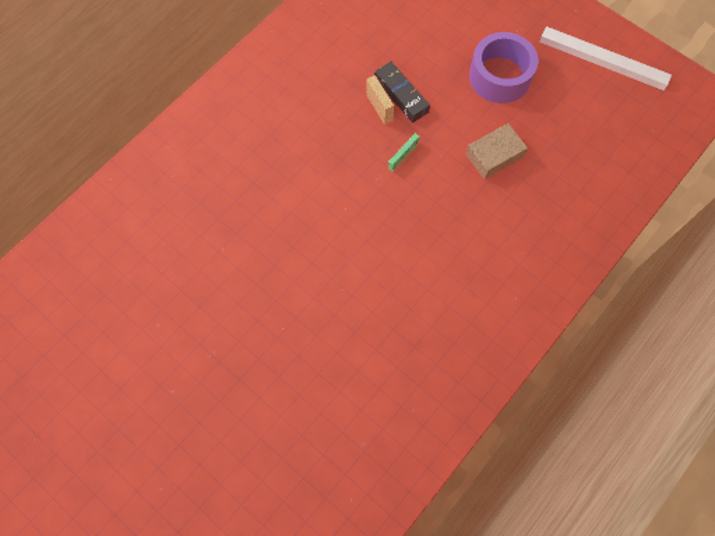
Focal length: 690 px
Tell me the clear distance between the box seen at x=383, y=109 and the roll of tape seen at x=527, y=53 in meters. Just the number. 0.144
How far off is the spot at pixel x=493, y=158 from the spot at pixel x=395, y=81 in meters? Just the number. 0.203
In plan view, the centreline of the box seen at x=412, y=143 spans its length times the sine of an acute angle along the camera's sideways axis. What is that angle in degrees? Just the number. 42
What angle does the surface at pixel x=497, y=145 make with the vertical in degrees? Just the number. 90
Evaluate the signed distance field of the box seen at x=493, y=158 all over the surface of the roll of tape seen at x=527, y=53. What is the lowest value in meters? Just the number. 0.055
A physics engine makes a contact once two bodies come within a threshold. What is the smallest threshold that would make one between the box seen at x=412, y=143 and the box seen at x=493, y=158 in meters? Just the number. 0.075
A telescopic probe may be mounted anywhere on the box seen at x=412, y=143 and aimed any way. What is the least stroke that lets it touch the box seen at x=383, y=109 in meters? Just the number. 0.048
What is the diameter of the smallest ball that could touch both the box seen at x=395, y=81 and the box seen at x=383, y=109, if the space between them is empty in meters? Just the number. 0.013
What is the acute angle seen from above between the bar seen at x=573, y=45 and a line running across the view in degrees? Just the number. 26
